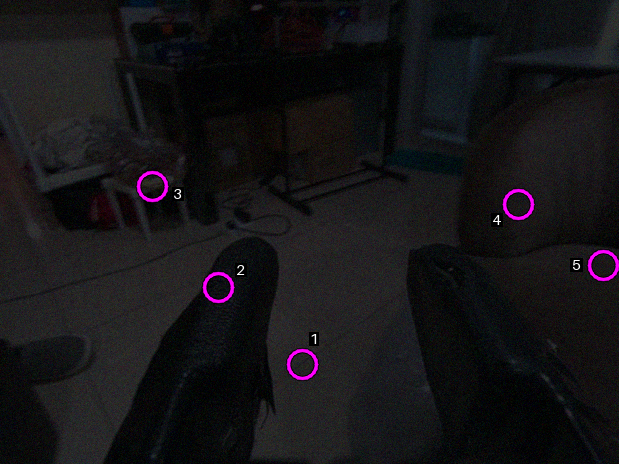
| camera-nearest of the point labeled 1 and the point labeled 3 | The point labeled 1. |
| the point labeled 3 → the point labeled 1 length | 38 inches. |
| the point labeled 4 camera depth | 33 inches. |
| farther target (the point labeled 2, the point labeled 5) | The point labeled 5. |
